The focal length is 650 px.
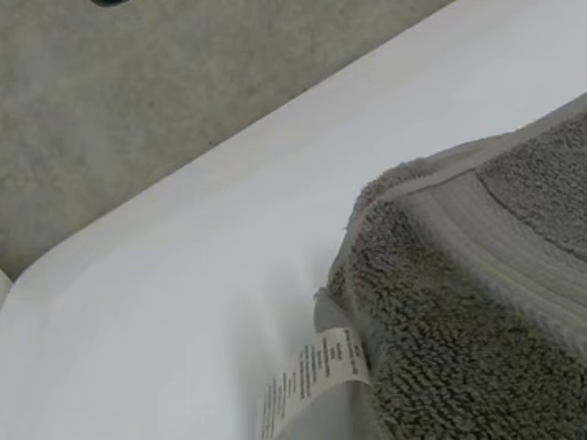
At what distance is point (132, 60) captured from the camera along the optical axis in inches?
24.44

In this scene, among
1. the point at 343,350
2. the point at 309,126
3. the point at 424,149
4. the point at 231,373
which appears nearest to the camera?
the point at 343,350

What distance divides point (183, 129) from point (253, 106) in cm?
7.1

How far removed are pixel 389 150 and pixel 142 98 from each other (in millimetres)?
303

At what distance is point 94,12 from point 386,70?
0.886 ft

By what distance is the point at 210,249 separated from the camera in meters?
0.452

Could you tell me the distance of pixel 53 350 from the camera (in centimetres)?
45.8

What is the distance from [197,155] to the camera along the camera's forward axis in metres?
0.662

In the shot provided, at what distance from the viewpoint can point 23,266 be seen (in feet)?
2.194

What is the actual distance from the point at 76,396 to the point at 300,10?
16.19 inches

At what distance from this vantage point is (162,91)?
0.636 metres

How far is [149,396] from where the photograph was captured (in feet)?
1.125

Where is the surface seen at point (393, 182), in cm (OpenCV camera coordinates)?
(4.4, -1.7, 28.0)

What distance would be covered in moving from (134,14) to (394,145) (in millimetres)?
313

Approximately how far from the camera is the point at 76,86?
62.1 centimetres

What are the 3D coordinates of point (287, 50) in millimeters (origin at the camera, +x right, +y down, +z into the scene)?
(-5, -170, 643)

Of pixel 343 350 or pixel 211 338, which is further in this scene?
pixel 211 338

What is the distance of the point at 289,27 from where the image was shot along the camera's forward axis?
635 millimetres

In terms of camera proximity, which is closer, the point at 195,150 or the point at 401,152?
the point at 401,152

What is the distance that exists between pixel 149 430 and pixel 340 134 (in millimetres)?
266

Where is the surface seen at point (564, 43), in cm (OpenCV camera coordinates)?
(18.4, -12.0, 41.2)

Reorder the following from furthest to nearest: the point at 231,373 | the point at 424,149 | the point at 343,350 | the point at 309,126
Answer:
the point at 309,126 > the point at 424,149 > the point at 231,373 > the point at 343,350

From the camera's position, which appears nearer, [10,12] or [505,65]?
[505,65]
